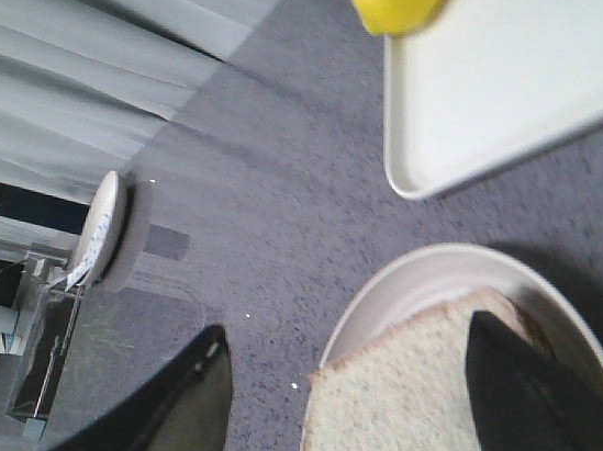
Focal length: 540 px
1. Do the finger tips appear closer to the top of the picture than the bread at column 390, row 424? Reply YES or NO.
YES
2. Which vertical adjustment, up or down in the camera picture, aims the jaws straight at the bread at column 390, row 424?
down
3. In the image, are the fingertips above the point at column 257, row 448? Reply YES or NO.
YES
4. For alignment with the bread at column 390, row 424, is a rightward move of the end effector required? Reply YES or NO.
YES
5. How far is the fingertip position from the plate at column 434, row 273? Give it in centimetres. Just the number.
16.6
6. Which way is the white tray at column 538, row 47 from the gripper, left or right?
right
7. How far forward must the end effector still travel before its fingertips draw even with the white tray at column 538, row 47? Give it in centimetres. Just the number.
20.0
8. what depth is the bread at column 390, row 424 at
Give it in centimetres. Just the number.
22.8
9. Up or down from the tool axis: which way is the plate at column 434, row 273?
down
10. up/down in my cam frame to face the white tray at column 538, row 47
up
